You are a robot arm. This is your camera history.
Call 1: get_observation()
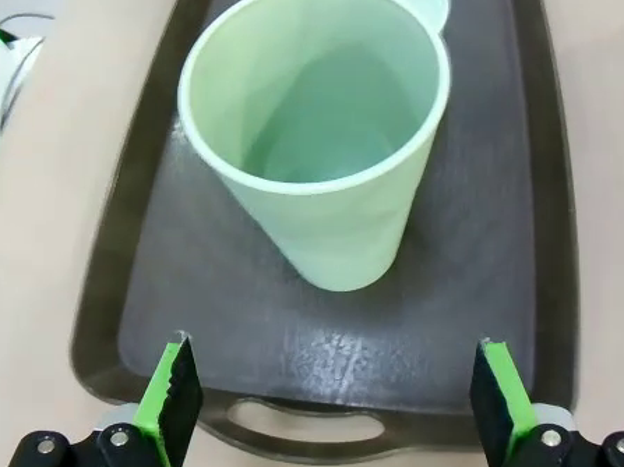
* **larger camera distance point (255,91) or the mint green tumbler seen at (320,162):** the mint green tumbler seen at (320,162)
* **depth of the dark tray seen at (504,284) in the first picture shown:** 27.9 centimetres
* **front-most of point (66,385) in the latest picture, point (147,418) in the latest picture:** point (147,418) in the latest picture
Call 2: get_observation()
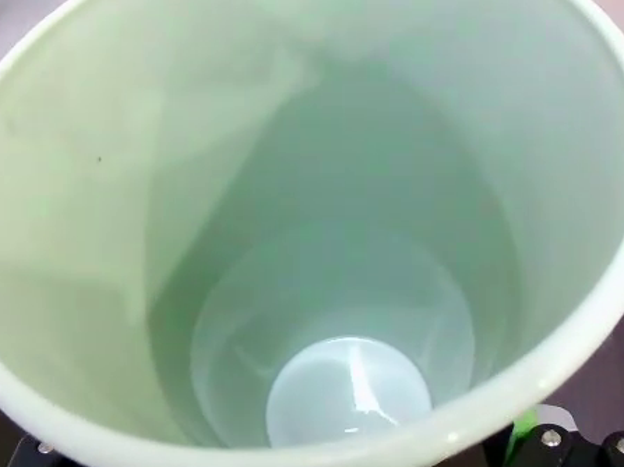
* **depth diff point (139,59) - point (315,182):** -3.6 centimetres
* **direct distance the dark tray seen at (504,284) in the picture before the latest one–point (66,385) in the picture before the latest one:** 28.3 centimetres
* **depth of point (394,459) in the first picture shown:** 25.8 centimetres
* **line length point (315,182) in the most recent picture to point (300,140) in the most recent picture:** 1.4 centimetres
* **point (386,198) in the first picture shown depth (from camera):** 15.8 centimetres
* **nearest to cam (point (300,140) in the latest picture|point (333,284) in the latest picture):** point (300,140) in the latest picture
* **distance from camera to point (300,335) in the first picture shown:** 28.5 centimetres
